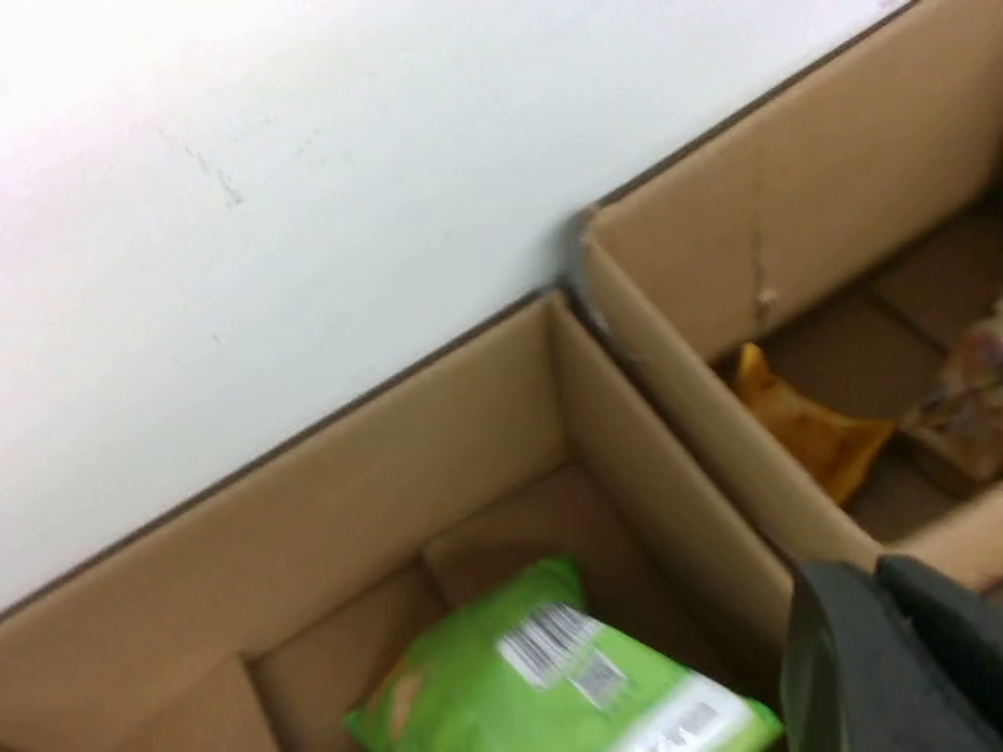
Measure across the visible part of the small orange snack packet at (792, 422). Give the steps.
Real size ≈ 7.2 cm
Endpoints: (734, 390), (870, 465)
Size in pixels = √((870 - 734)² + (465 - 390)²) = 155 px
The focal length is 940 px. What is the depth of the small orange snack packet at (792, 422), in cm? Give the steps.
Depth = focal length · real size / size in pixels = 940 · 7.2 / 155 = 43.7 cm
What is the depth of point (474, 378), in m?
0.430
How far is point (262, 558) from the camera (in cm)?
43.8
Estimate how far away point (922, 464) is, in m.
0.473
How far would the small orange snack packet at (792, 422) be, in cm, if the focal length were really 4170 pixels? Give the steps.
Depth = focal length · real size / size in pixels = 4170 · 7.2 / 155 = 193.7 cm
